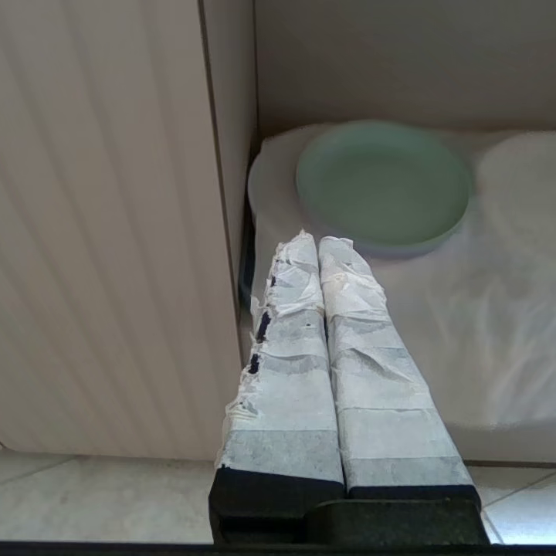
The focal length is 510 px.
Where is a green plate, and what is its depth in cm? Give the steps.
Location: (382, 182)
Edges: (297, 167), (466, 209)
Apparent size = sqrt((466 - 297)**2 + (209 - 167)**2) = 174 px
Actual size ~ 19.6 cm
Depth = focal length * actual size / apparent size = 510 * 19.6 / 174 = 57.4 cm
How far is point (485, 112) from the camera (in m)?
0.73
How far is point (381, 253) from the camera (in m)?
0.53
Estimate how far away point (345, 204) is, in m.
0.58
